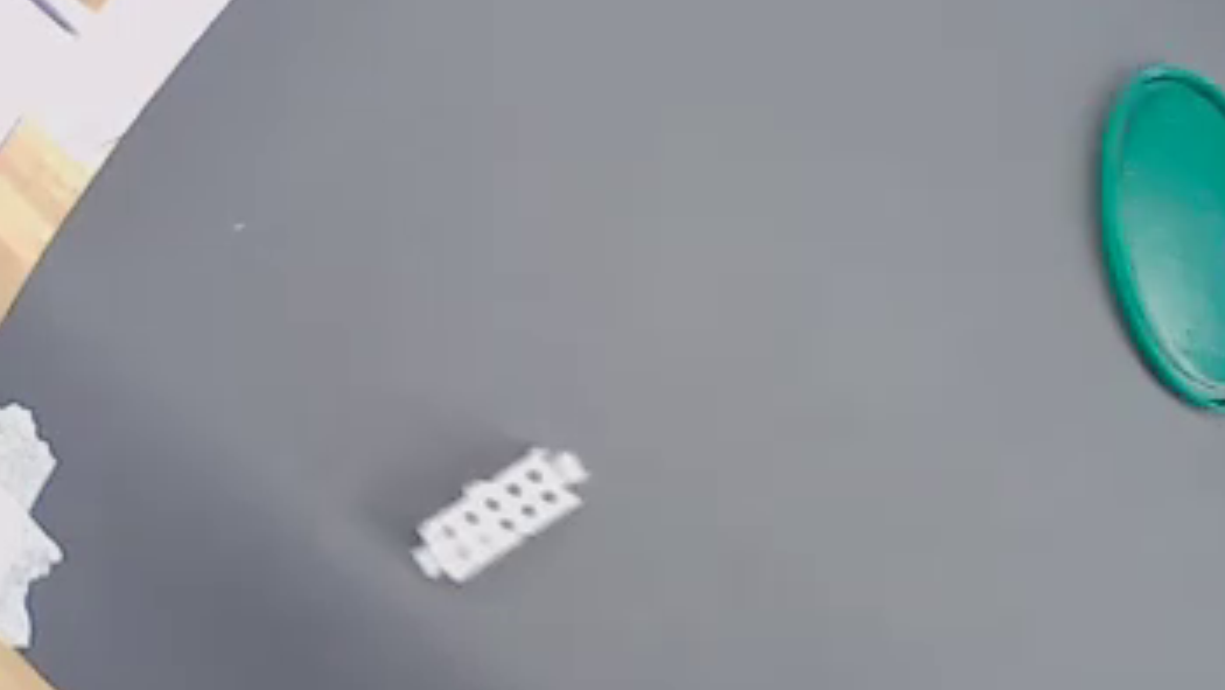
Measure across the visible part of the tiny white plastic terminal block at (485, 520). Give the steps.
Physical span: about 3.1 cm
Edge pixels: (417, 566), (577, 459)
Apparent span = sqrt((577 - 417)^2 + (566 - 459)^2) = 192 px
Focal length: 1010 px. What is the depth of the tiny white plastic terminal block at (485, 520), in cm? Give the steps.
Depth = focal length * physical span / apparent span = 1010 * 3.1 / 192 = 16.3 cm
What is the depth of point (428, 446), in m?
0.181
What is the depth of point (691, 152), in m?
0.184
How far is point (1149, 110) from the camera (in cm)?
17.4
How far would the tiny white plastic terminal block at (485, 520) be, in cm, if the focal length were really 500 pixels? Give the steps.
Depth = focal length * physical span / apparent span = 500 * 3.1 / 192 = 8.1 cm
